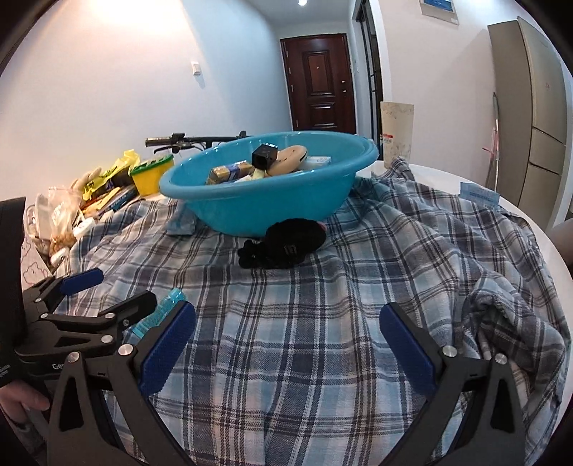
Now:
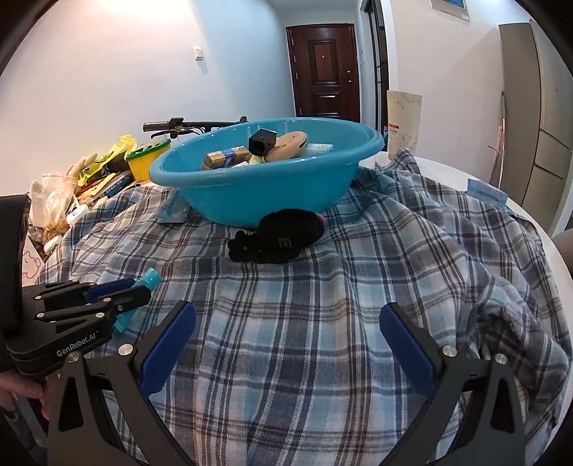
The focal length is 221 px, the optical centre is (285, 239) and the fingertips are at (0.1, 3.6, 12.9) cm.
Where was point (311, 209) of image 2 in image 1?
[313, 218]
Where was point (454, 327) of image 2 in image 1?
[450, 317]
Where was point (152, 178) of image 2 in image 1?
[163, 192]
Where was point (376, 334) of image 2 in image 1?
[377, 328]
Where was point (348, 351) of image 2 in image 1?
[353, 343]
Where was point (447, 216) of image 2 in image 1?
[440, 218]
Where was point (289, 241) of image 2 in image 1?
[294, 247]
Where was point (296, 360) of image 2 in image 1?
[306, 354]
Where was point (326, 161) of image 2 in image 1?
[325, 173]
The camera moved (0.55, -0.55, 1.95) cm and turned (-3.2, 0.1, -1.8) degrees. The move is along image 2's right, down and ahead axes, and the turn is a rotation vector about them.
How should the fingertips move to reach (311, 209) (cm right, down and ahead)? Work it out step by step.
In image 1: (313, 218)
Lens distortion: small
With the camera's turn undone = (313, 218) rotated by (3.2, -0.1, 1.8) degrees = (314, 206)
Disparity in x = 314 - 311 = 3 px, too small to triangulate
Depth ≈ 25.0 cm
Right of the camera = (x - centre x) · depth / focal length = (311 - 285) · 25.0 / 221 = 2.9 cm
Down from the camera = (y - centre y) · depth / focal length = (209 - 239) · 25.0 / 221 = -3.4 cm
From the fingertips = (right, down, depth) - fingertips = (2.9, -3.4, 25.0) - (0.1, 3.6, 12.9) = (2.8, -7.0, 12.1) cm
If I closed now, would that point be between the fingertips? no
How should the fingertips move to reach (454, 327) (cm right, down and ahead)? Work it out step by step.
In image 1: (450, 317)
Lens distortion: too large to triangulate
Depth ≈ 11.6 cm
Right of the camera ≈ 12.4 cm
Down from the camera ≈ 6.5 cm
From the fingertips = (right, down, depth) - fingertips = (12.4, 6.5, 11.6) - (0.1, 3.6, 12.9) = (12.3, 2.9, -1.3) cm
If I closed now, would that point be between the fingertips? no
